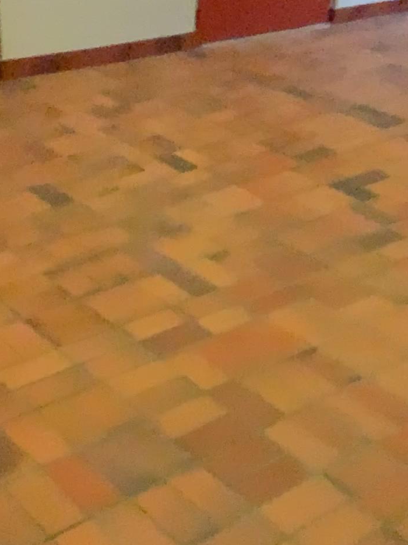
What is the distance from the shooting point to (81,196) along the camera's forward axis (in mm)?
3539

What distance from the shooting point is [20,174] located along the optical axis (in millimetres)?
3689

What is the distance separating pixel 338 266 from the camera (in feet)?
10.4

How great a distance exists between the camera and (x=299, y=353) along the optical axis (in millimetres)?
2661

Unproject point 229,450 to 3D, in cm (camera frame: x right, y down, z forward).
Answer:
(6, 43, 226)

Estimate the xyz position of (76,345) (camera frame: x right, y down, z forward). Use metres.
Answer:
(-0.36, 0.21, 2.64)

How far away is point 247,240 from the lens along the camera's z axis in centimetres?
330

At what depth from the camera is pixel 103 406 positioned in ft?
7.83

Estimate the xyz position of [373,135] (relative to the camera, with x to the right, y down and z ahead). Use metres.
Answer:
(0.79, -0.64, 4.39)

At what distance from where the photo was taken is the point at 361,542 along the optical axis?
2.00 metres

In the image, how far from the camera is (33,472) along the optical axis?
215 centimetres

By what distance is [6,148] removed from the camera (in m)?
3.92
